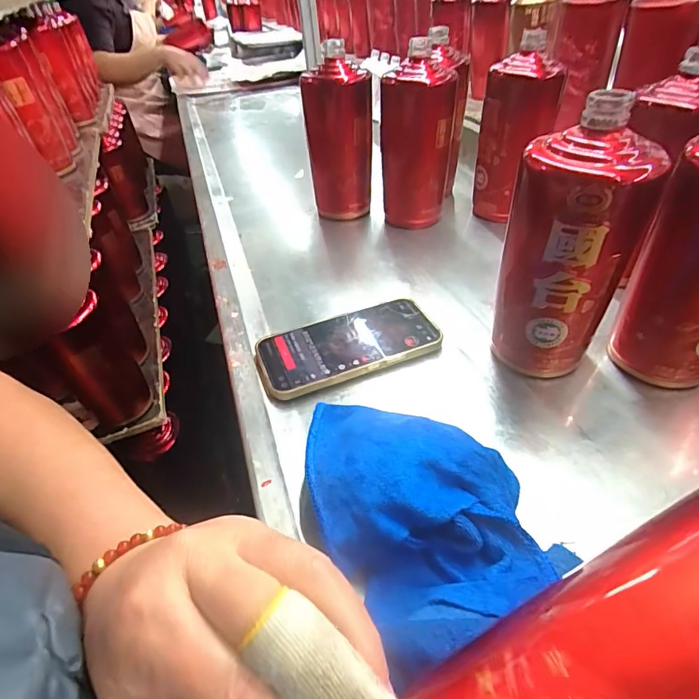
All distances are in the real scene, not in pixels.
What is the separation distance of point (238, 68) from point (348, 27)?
41.1 centimetres

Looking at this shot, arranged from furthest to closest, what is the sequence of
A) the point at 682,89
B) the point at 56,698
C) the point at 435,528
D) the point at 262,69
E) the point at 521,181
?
the point at 262,69 → the point at 682,89 → the point at 521,181 → the point at 435,528 → the point at 56,698

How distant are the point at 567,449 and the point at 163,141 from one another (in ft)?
4.94

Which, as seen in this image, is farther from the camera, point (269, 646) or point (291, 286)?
point (291, 286)

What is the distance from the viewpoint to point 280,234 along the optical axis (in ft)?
5.00

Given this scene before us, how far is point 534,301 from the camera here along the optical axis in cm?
31.1

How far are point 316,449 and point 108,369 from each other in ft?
1.17

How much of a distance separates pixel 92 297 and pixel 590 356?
0.51m

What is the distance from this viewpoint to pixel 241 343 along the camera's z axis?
41.4 centimetres

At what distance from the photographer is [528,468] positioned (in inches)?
11.94

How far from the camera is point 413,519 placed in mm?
238

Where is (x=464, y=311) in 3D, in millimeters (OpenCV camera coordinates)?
(114, -37, 437)

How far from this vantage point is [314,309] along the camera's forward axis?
458mm

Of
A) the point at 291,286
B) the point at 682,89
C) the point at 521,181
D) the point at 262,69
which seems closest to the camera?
the point at 521,181

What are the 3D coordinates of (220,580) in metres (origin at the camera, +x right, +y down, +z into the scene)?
(-0.042, 0.075, 0.144)

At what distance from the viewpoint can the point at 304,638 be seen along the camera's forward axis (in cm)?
13.1

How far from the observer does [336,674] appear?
0.416 feet

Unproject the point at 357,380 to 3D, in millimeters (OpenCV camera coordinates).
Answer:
(7, 27, 378)

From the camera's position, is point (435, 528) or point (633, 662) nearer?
point (633, 662)

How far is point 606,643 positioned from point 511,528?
0.371 ft

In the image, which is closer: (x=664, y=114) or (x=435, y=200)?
(x=664, y=114)

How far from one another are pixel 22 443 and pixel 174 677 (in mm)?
195

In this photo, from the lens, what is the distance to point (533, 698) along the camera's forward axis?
127 millimetres
